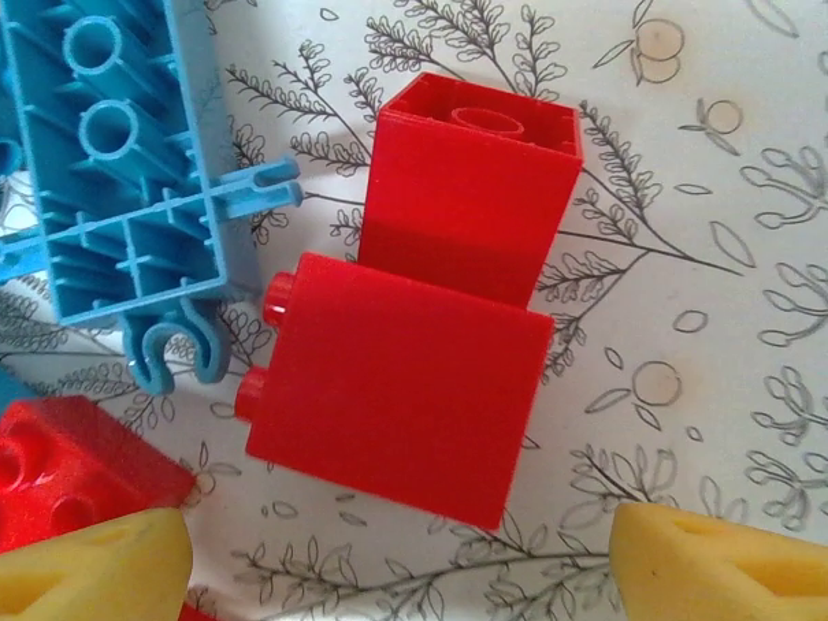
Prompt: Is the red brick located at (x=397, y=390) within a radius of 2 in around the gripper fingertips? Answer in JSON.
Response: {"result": true}

